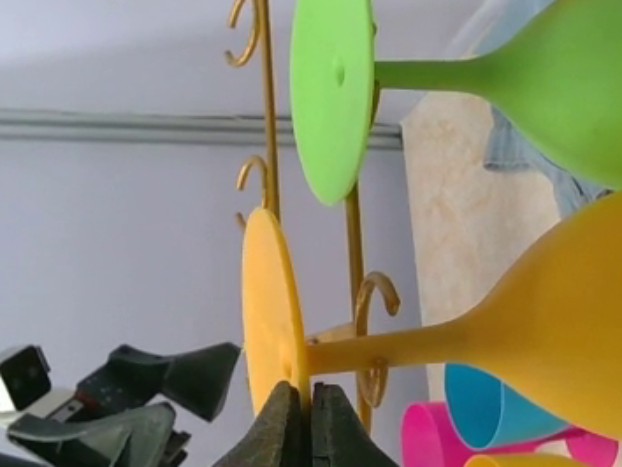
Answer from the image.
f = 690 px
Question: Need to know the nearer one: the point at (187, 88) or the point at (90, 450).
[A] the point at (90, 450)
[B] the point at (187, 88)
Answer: [A]

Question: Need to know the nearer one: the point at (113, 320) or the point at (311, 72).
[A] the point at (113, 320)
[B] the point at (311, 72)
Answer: [B]

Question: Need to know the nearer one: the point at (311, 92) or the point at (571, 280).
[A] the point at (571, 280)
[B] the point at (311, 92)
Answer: [A]

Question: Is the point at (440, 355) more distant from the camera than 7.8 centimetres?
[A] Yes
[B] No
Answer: [A]

